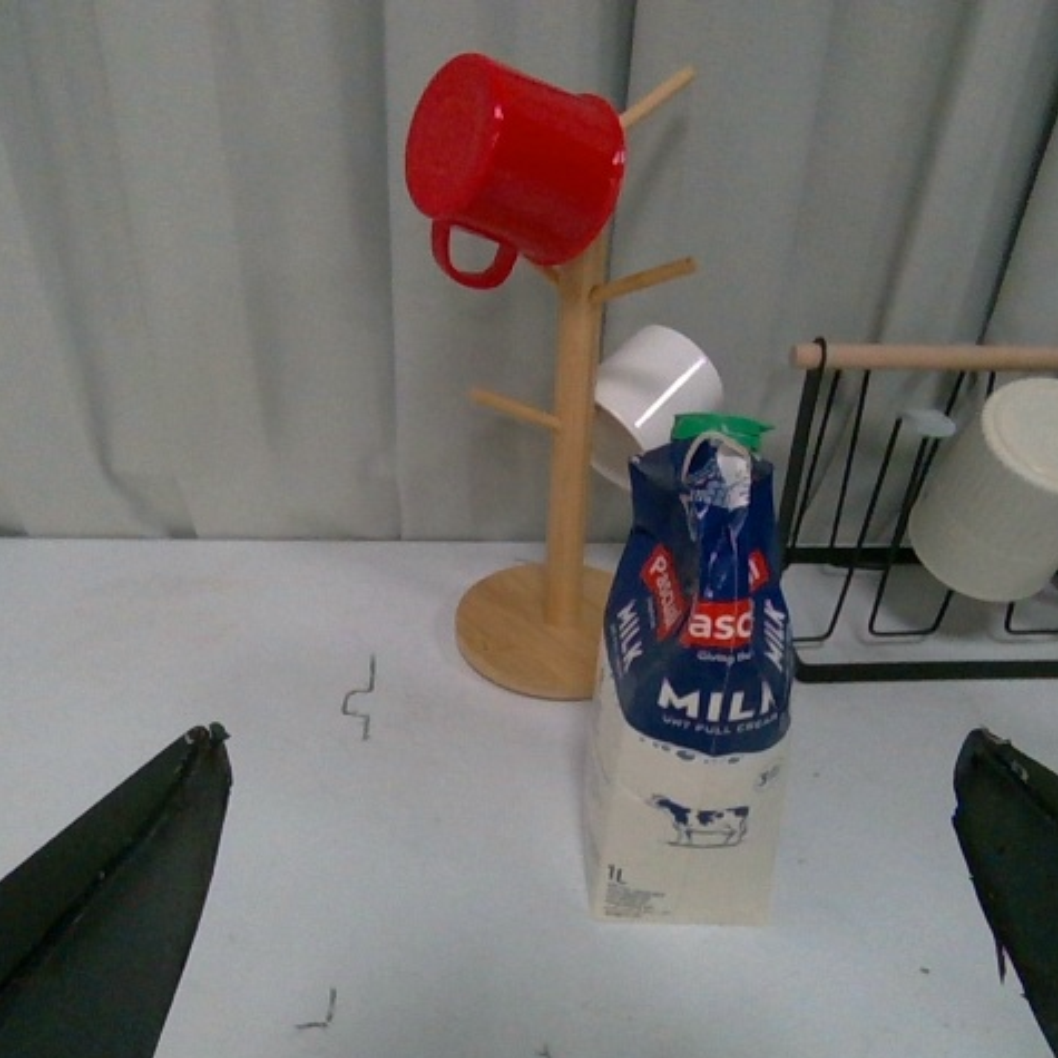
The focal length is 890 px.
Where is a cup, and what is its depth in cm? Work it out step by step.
Position in the image: (511, 154)
Edge pixels: (407, 146), (606, 217)
Size in the image = sqrt((606 - 407)**2 + (217 - 146)**2) = 211 px
True size ~ 8.9 cm
Distance = focal length * true size / size in the image = 890 * 8.9 / 211 = 37.5 cm
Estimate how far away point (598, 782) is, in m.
0.360
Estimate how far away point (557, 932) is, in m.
0.370
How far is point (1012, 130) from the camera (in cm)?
47.6
